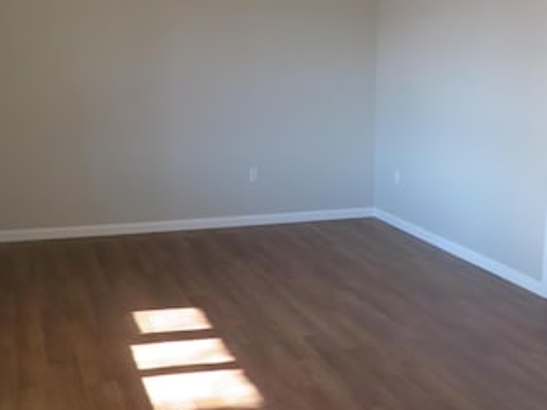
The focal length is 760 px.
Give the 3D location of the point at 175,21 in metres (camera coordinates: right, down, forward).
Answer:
(-0.82, -1.52, 6.31)

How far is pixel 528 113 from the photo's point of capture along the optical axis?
4.96m

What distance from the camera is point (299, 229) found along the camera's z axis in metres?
6.69

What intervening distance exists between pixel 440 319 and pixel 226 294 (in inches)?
54.6

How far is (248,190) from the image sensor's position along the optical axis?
6791mm

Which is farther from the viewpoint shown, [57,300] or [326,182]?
[326,182]

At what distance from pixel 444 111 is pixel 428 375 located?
2.78 meters

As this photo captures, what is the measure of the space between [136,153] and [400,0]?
2599 millimetres

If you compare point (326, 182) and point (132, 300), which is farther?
point (326, 182)

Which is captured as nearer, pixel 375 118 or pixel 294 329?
pixel 294 329

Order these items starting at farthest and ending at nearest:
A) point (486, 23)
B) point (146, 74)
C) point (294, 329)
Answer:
point (146, 74)
point (486, 23)
point (294, 329)

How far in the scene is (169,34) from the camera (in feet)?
20.7

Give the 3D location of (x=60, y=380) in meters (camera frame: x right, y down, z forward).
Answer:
(-1.04, 0.86, 3.69)

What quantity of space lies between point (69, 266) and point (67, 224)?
87cm

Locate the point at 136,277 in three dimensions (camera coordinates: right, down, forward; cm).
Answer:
(-97, 51, 535)

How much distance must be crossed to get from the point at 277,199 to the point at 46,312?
9.03 feet

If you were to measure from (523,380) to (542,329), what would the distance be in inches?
29.5

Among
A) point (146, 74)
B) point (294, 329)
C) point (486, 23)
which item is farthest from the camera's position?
point (146, 74)

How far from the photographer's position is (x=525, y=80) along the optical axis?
4.97 m

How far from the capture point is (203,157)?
659cm

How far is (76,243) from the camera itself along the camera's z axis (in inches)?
245

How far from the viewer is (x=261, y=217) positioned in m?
6.88

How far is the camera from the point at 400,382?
3.66 meters
